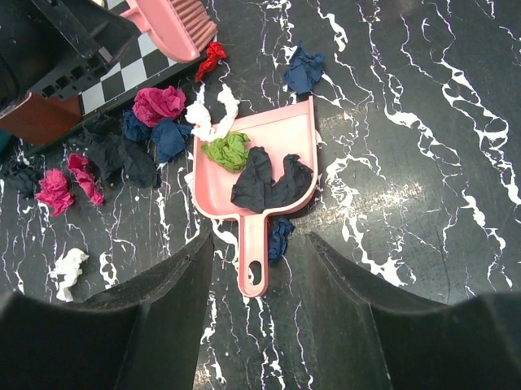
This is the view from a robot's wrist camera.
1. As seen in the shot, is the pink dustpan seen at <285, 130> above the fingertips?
yes
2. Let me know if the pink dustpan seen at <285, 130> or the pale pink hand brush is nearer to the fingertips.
the pink dustpan
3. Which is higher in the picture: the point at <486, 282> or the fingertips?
the fingertips
